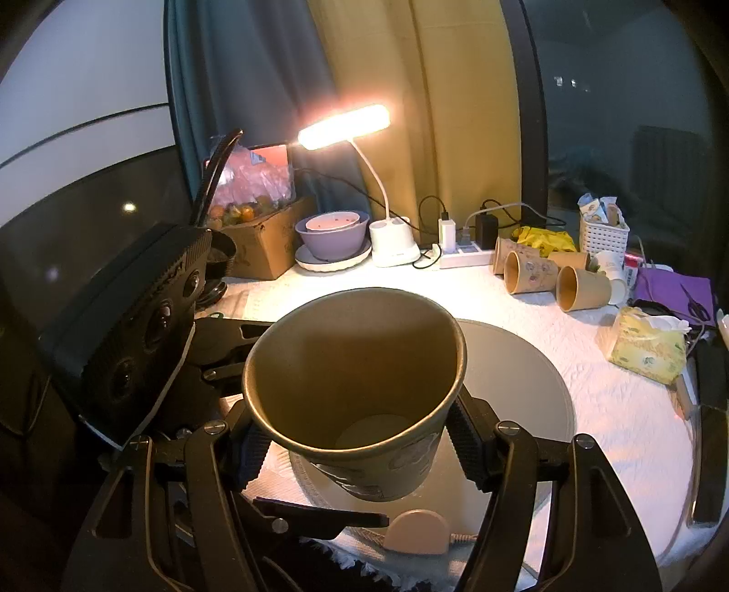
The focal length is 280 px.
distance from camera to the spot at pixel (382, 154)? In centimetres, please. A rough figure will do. about 52 centimetres
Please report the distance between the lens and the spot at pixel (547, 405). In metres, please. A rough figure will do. about 0.23 metres
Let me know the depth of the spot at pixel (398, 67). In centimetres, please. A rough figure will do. about 40 centimetres
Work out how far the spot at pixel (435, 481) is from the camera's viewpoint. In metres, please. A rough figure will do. about 0.20 metres
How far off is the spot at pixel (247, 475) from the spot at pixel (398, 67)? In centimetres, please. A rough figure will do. about 61 centimetres
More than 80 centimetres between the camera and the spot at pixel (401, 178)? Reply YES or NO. NO
